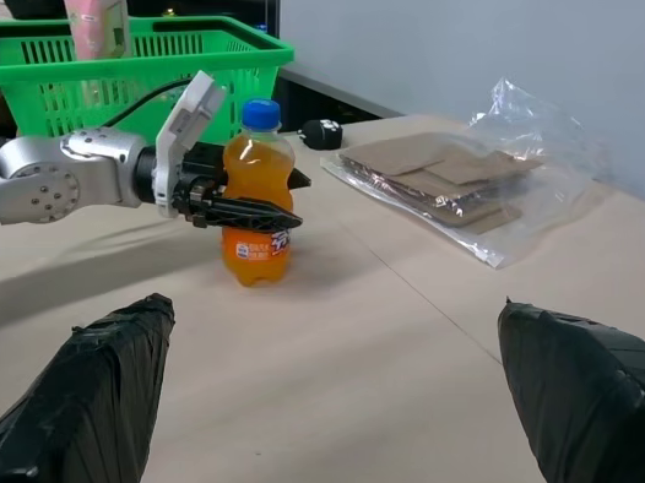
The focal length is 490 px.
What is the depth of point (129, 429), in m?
0.078
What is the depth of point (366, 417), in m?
0.309
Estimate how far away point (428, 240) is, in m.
0.494
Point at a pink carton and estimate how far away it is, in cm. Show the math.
Pixel: (95, 19)
Edge pixels: (69, 24), (127, 18)
Size in the image = √((127 - 69)² + (24 - 18)²) = 58 px
Actual size ≈ 7.4 cm
Depth = focal length · actual size / size in the image = 490 · 7.4 / 58 = 62.5 cm
